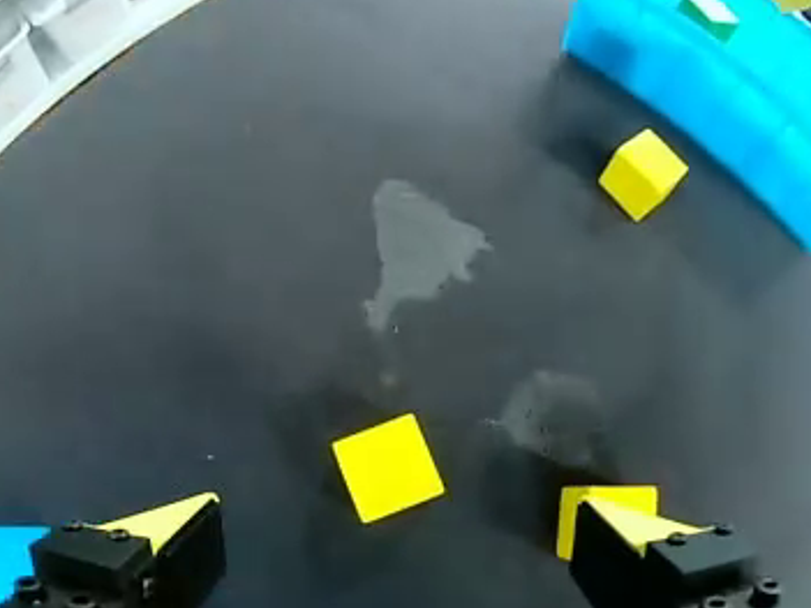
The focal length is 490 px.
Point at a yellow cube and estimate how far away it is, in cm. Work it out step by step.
Pixel: (387, 465)
Edge pixels: (345, 484), (429, 452)
Size in the image = sqrt((429 - 345)^2 + (484 - 452)^2) = 90 px
Real size ≈ 3.1 cm
Depth = focal length * real size / size in the image = 490 * 3.1 / 90 = 16.9 cm
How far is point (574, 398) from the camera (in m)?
0.199
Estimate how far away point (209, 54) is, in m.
0.263
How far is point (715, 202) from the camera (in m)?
0.238
